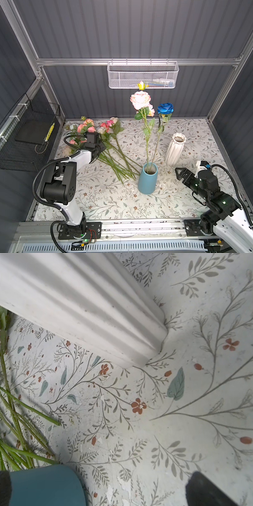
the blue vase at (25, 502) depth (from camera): 178 millimetres
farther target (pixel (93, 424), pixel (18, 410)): pixel (18, 410)
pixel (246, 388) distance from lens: 180 millimetres
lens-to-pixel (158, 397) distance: 220 millimetres
